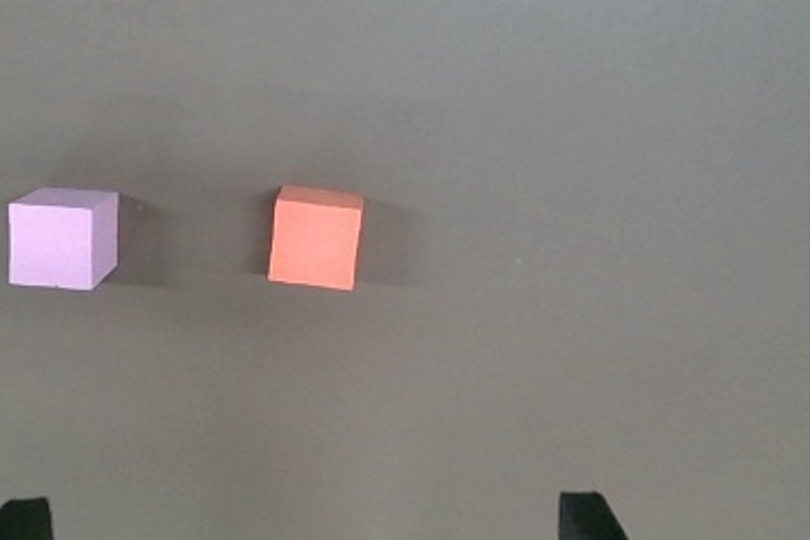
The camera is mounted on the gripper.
Q: distance camera the orange cube seen at (317, 222)
[millimetres] No need to be exact. Write numbers in words.
A: six hundred seven millimetres
